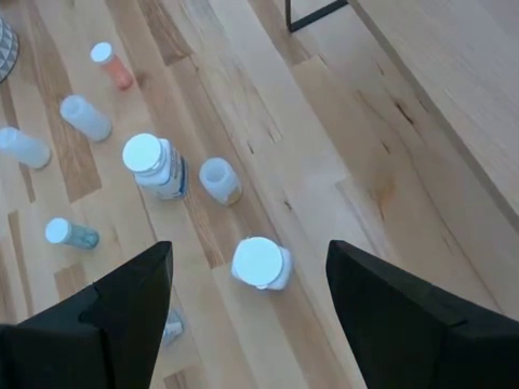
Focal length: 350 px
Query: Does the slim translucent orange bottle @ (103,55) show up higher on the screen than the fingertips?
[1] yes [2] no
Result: [1] yes
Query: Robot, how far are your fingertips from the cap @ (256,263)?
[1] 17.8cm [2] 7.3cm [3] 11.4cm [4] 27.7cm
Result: [1] 17.8cm
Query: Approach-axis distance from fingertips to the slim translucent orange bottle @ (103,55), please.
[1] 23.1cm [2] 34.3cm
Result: [2] 34.3cm
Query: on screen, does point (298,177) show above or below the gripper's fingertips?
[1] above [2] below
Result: [1] above
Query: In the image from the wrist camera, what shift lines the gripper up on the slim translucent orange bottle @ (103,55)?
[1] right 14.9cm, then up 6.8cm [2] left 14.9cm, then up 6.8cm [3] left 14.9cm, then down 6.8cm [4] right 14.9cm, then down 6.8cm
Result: [2] left 14.9cm, then up 6.8cm
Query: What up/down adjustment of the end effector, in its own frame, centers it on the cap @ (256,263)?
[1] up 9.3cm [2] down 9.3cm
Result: [2] down 9.3cm
